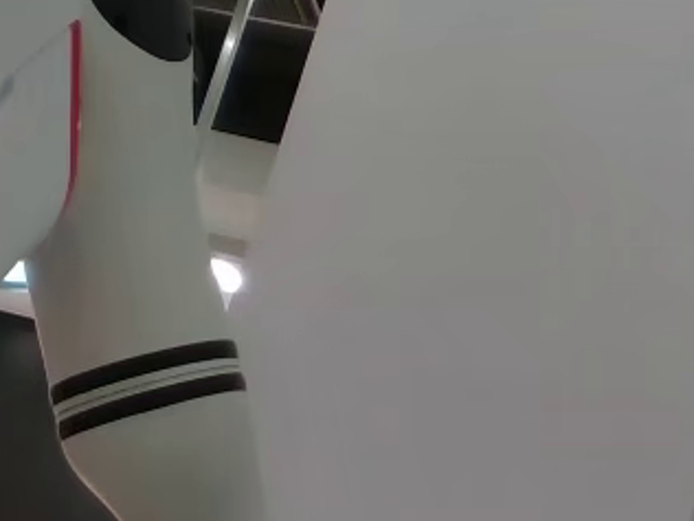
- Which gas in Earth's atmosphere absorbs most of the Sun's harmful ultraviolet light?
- Ozone absorbs most of the Sun's harmful ultraviolet light.
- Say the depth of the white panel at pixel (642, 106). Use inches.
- Roughly 32.5 in
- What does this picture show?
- A close-up view of smooth white surfaces, including a curved part with dark bands, with a bright light and a dark ceiling area behind them.
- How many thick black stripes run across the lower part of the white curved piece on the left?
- There are two thick black stripes.
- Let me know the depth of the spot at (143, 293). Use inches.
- Roughly 18.1 in
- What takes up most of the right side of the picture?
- A plain, pale grey-white surface
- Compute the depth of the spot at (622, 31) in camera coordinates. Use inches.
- Roughly 33.2 in
